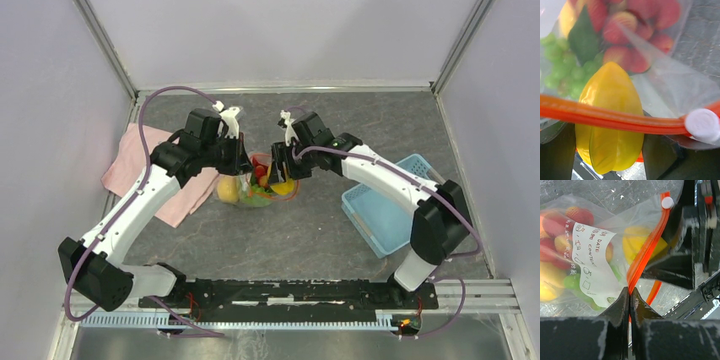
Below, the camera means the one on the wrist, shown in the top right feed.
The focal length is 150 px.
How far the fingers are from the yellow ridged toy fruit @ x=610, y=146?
I'd put it at 4.8 cm.
